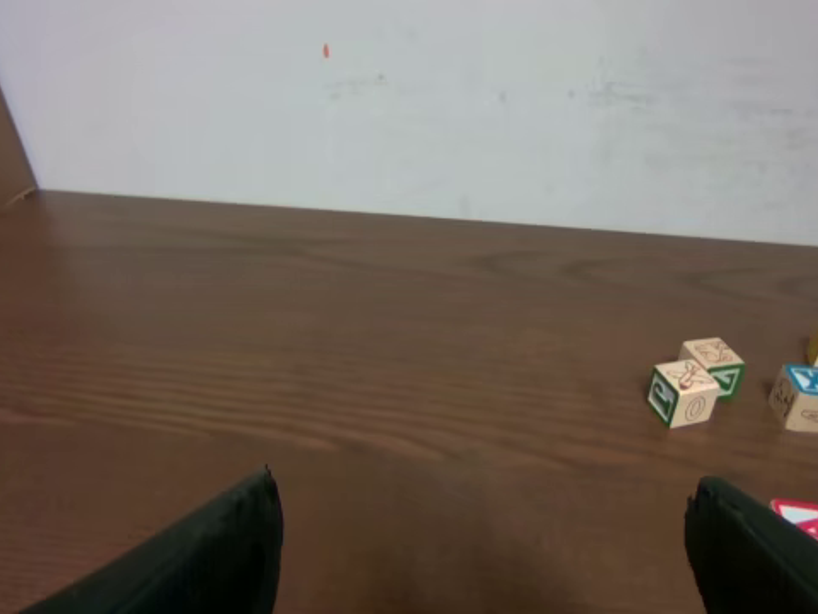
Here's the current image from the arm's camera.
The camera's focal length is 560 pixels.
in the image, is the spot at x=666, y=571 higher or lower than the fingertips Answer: lower
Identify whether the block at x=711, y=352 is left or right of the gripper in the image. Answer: right
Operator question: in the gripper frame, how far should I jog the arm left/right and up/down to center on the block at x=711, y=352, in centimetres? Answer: right 15.1 centimeters, down 11.8 centimeters
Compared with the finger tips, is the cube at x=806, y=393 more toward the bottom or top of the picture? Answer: top
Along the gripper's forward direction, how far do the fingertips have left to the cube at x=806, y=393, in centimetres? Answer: approximately 21.2 centimeters
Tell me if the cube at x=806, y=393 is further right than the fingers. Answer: yes
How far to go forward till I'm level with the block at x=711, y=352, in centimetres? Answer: approximately 25.0 centimeters
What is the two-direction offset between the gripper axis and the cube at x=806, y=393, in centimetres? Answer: right 19.8 centimeters, down 12.5 centimeters
